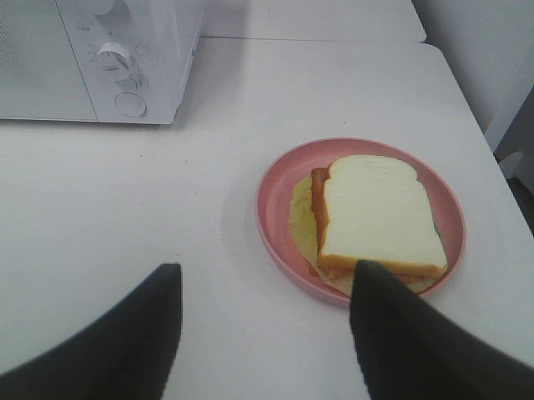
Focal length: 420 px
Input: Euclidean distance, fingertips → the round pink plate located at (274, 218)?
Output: Approx. 30.8 cm.
